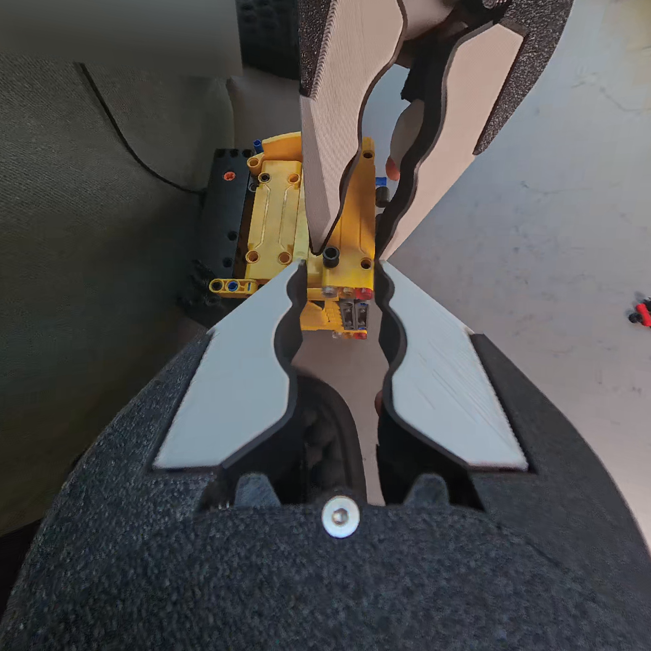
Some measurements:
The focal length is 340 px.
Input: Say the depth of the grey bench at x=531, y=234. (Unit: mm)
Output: 244 millimetres
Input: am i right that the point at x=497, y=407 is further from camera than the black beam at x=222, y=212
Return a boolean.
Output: False
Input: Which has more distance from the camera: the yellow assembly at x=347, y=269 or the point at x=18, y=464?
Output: The point at x=18, y=464
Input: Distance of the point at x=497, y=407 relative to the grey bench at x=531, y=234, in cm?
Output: 22.8 centimetres
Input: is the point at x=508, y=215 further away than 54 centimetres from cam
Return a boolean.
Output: False
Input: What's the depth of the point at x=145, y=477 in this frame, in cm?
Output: 6.5 centimetres
